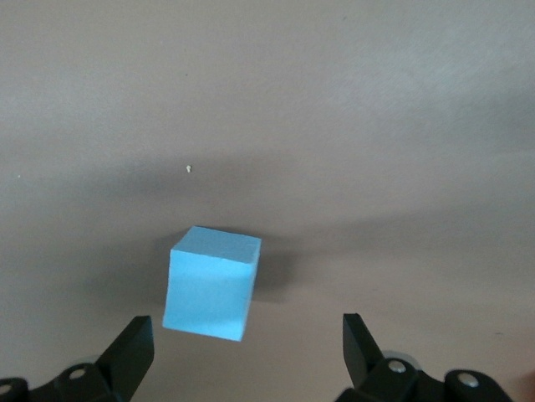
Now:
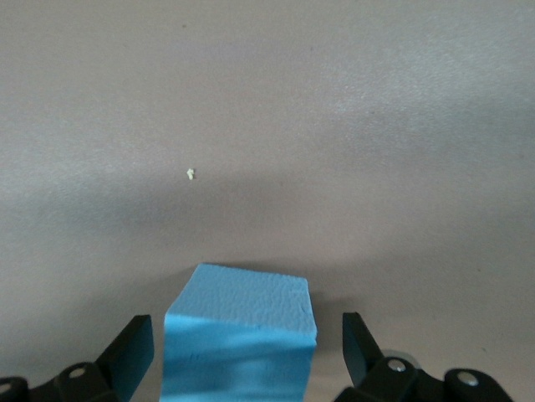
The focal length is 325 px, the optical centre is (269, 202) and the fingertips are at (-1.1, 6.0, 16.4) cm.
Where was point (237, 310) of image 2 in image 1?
[211, 251]
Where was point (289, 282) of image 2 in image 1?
[248, 240]
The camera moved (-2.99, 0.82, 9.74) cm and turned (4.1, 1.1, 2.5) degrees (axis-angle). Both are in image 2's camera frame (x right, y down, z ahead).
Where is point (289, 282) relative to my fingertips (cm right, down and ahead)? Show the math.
In image 1: (248, 240)
Lens distortion: small
With the camera's turn undone = (248, 240) rotated by (-4.1, -1.1, -2.5) degrees = (244, 265)
Parallax in x = 244 - 289 = -45 px
Pixels from centre = 244 - 269 = -25 px
Depth = (focal length * move right - pixels from centre * move ahead) / parallax = (325 * (-2.99) - (-25) * 9.74) / (-45) = (-971.75 - (-243.5)) / (-45) = -728.25 / (-45) = 16.2 cm
Right of the camera = (x - centre x) * depth / focal length = (289 - 269) * 16.2 / 325 = 1.0 cm
Down from the camera = (y - centre y) * depth / focal length = (282 - 202) * 16.2 / 325 = 4.0 cm
Offset = (right, down, depth) - fingertips = (1.0, 4.0, 16.2) - (-1.1, 6.0, 16.4) = (2.1, -2.0, -0.2) cm
Between the fingers? no
